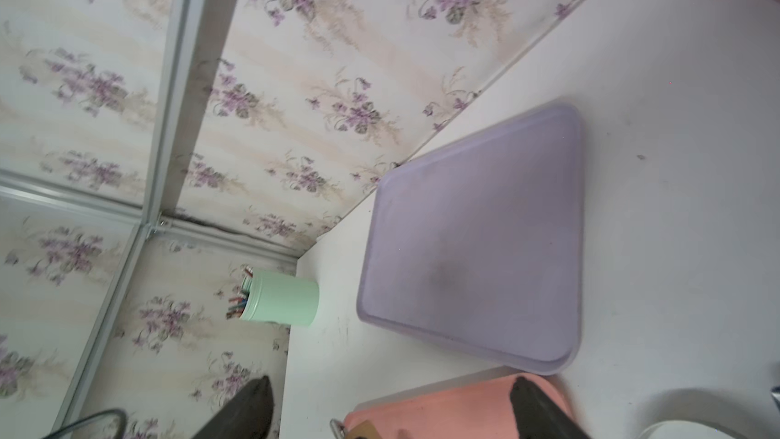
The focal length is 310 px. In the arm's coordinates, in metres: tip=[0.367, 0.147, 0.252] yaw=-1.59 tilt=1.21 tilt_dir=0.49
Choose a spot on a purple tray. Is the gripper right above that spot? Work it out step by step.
Purple tray: at (474, 260)
Going straight down, the gripper lands at: (652, 398)
Error right in the image ≈ -0.138 m
Error up in the image ≈ 0.143 m
Image right, in the arm's axes = (cos(yaw), sin(yaw)) = (cos(-1.59), sin(-1.59)) = (-0.019, -1.000)
Image up, in the arm's axes = (-sin(yaw), cos(yaw)) = (1.000, -0.019)
Move = error right × image right + error up × image up = -0.138 × (-0.019, -1.000) + 0.143 × (1.000, -0.019) = (0.146, 0.135) m
Target = tip + move = (0.367, 0.147) + (0.146, 0.135) = (0.513, 0.282) m
Distance to move = √(0.146² + 0.135²) = 0.199 m
Lined up (within 0.02 m)? 0.199 ≥ 0.02, so no
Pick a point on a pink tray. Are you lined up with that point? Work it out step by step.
Pink tray: at (456, 425)
Going straight down, the gripper lands at: (652, 398)
Error right in the image ≈ -0.192 m
Error up in the image ≈ -0.027 m
Image right, in the arm's axes = (cos(yaw), sin(yaw)) = (cos(-1.59), sin(-1.59)) = (-0.019, -1.000)
Image up, in the arm's axes = (-sin(yaw), cos(yaw)) = (1.000, -0.019)
Move = error right × image right + error up × image up = -0.192 × (-0.019, -1.000) + (-0.027) × (1.000, -0.019) = (-0.023, 0.193) m
Target = tip + move = (0.367, 0.147) + (-0.023, 0.193) = (0.344, 0.340) m
Distance to move = √((-0.023)² + 0.193²) = 0.194 m
Lined up (within 0.02 m)? 0.194 ≥ 0.02, so no
